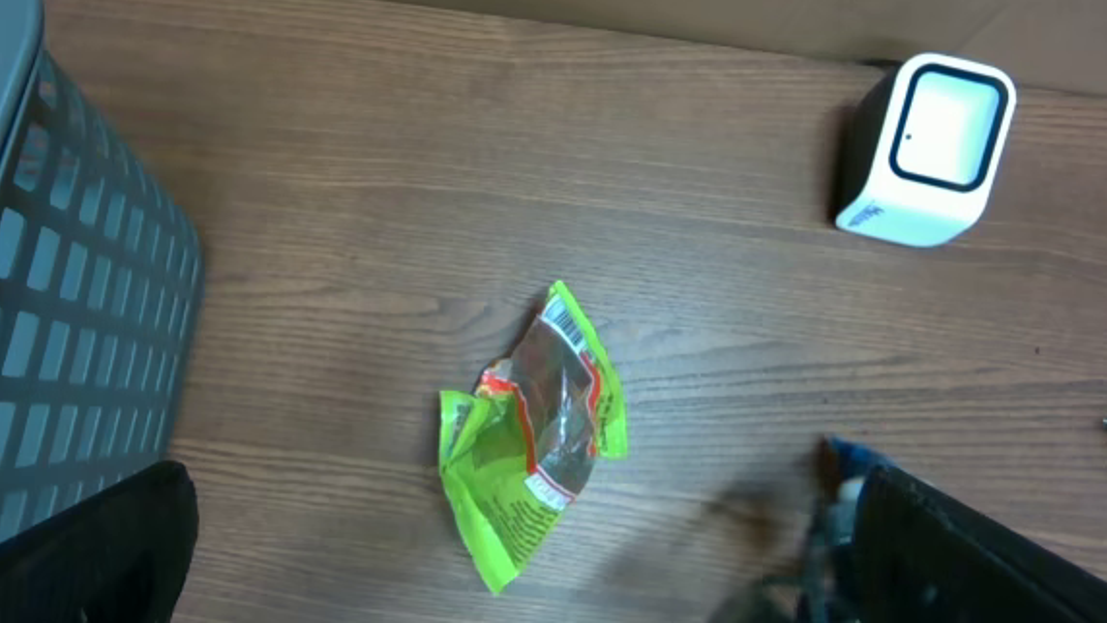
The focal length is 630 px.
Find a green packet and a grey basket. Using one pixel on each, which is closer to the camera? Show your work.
Green packet: at (529, 428), depth ≈ 40.7 cm
Grey basket: at (47, 246), depth ≈ 27.4 cm
Depths: 27.4 < 40.7
Answer: grey basket
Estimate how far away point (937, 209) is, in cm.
45.7
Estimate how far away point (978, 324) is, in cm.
50.0
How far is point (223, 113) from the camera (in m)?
0.51
